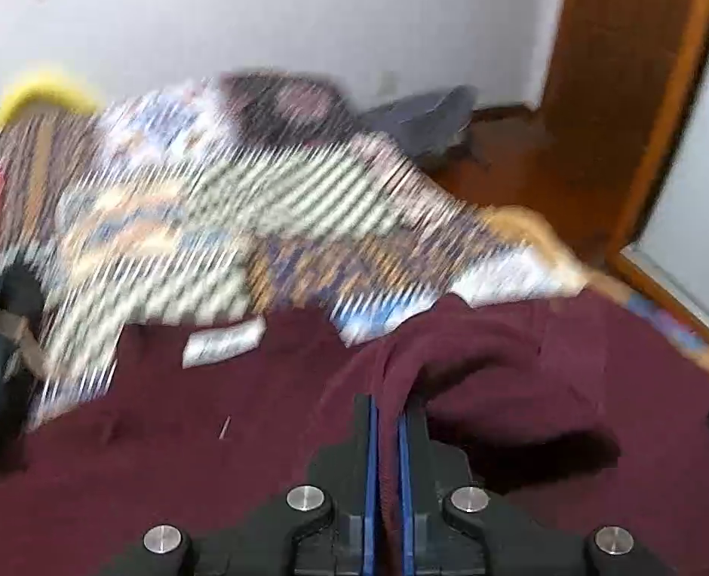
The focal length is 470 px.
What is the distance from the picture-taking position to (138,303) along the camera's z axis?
37.4 centimetres

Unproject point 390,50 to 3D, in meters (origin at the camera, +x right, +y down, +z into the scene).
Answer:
(0.123, -0.901, 1.589)

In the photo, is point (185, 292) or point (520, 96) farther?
point (520, 96)

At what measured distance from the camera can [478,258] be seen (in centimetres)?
43.6

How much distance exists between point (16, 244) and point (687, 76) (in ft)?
4.413

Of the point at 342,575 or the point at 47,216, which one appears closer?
the point at 342,575

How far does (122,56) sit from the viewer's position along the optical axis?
114.0 centimetres

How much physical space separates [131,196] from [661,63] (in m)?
1.806

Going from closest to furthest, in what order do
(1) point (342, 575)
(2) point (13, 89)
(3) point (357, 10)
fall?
(1) point (342, 575), (2) point (13, 89), (3) point (357, 10)

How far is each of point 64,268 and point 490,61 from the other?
1.960 meters

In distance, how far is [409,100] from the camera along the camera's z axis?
1.567 m

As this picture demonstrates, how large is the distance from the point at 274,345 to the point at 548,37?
210.4 centimetres

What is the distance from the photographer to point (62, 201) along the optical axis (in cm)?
50.5

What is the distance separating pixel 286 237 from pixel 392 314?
0.144 meters

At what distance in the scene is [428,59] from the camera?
1693mm

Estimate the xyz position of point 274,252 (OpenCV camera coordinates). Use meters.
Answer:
(-0.080, -0.035, 0.458)

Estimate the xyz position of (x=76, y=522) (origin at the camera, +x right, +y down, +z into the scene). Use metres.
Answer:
(-0.167, 0.137, 0.212)

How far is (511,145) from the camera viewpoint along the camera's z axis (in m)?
1.864

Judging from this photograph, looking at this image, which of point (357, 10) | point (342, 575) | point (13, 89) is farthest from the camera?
point (357, 10)

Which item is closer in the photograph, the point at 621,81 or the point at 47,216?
the point at 47,216

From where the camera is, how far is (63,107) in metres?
1.112

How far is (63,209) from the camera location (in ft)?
1.631

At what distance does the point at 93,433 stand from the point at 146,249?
19.7cm
